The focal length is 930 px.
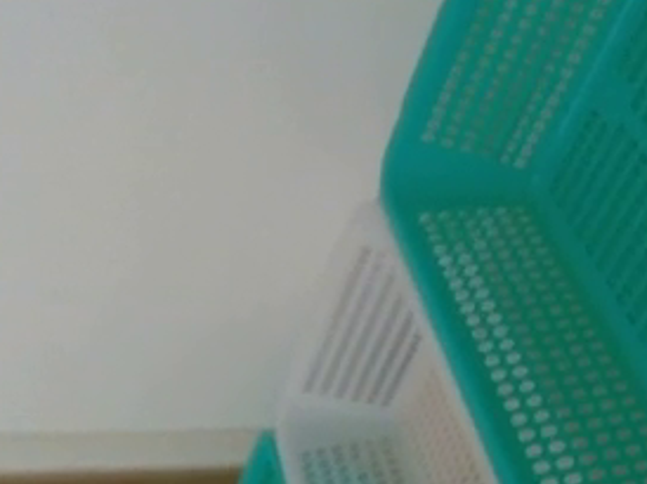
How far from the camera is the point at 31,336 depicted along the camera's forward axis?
2.673ft

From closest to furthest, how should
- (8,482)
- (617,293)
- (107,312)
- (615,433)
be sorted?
(615,433) < (617,293) < (107,312) < (8,482)

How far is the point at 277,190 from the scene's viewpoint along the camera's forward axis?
0.75 metres

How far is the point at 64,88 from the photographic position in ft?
2.12

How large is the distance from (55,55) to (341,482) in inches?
15.63

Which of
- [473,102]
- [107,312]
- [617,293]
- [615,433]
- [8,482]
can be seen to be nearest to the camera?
[615,433]

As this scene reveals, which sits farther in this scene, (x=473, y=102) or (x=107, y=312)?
(x=107, y=312)

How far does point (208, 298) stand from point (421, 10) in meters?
0.32

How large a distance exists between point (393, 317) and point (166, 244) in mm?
193

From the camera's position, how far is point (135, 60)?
641 mm

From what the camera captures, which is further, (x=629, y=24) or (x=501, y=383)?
(x=629, y=24)

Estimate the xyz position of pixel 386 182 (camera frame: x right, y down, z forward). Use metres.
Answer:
(0.044, -0.040, 0.634)

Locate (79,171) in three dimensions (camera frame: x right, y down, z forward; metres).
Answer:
(-0.176, -0.051, 0.699)

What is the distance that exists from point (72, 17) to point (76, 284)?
0.25 m

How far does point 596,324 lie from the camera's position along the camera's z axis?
554 millimetres

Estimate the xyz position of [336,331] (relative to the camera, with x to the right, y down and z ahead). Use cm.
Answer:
(1.2, 7.2, 75.1)

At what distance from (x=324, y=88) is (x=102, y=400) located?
39.5 centimetres

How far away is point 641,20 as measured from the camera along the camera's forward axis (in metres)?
0.55

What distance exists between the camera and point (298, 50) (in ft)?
2.17

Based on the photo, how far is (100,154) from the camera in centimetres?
69.2

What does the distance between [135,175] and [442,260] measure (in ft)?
0.83

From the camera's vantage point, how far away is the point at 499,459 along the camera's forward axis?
1.573ft

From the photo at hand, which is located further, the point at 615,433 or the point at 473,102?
the point at 473,102
